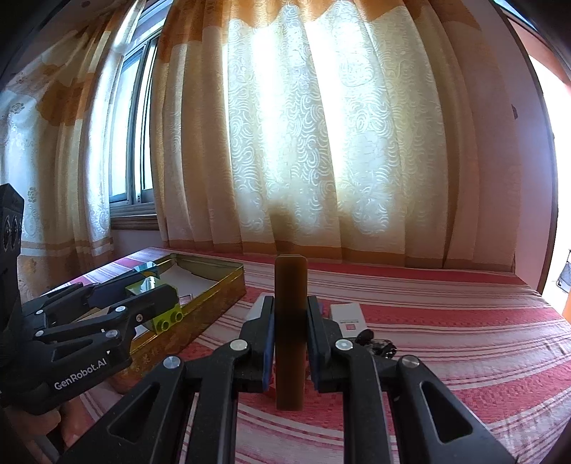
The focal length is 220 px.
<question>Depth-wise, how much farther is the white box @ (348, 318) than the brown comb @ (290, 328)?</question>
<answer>The white box @ (348, 318) is farther from the camera than the brown comb @ (290, 328) by 15.3 cm.</answer>
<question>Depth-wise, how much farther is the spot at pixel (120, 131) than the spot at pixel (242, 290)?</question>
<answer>The spot at pixel (120, 131) is farther from the camera than the spot at pixel (242, 290) by 37.2 cm.</answer>
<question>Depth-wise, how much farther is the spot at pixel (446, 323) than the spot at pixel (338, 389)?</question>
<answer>The spot at pixel (446, 323) is farther from the camera than the spot at pixel (338, 389) by 18.3 cm.</answer>
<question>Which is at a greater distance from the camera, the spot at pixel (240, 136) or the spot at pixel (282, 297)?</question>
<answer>Between the spot at pixel (282, 297) and the spot at pixel (240, 136), the one that lies farther from the camera is the spot at pixel (240, 136).</answer>
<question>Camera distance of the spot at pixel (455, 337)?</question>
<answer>Seen from the camera, the spot at pixel (455, 337) lies at a depth of 21.3 cm.</answer>
